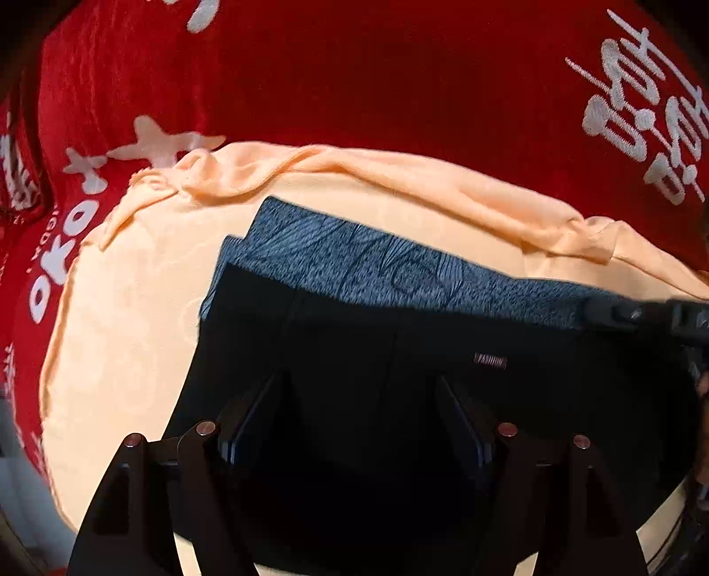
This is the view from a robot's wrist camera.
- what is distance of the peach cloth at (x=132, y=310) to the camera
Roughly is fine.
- 152 mm
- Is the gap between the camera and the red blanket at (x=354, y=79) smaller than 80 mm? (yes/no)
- No
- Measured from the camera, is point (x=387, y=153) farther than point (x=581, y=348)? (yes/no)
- Yes
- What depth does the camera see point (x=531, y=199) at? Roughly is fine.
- 168 mm
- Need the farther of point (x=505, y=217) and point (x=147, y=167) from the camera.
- Point (x=147, y=167)
